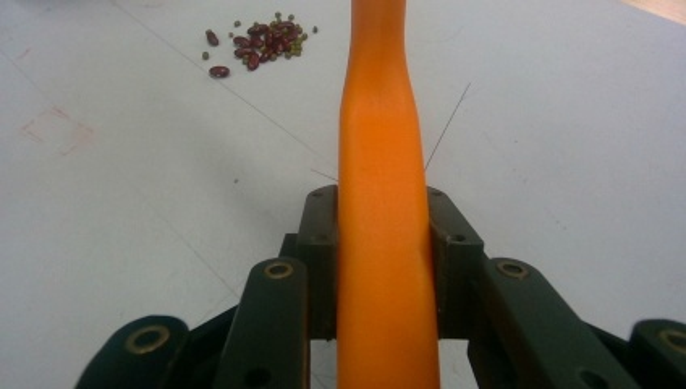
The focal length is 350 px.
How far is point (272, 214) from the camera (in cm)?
20.3
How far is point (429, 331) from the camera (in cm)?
7.5
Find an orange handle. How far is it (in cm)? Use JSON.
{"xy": [387, 336], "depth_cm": 7.4}
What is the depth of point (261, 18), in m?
0.295
